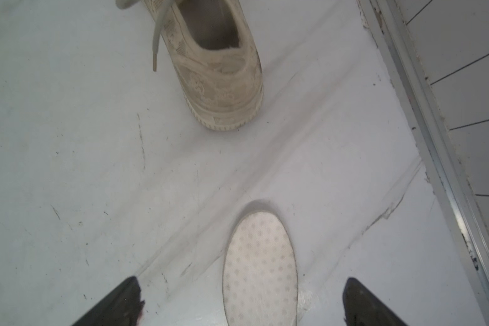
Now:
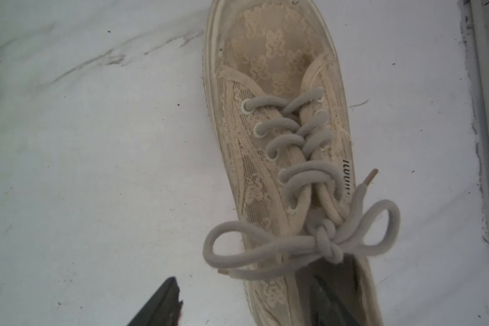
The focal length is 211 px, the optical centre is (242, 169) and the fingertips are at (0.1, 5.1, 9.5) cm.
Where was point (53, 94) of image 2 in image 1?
[21, 10]
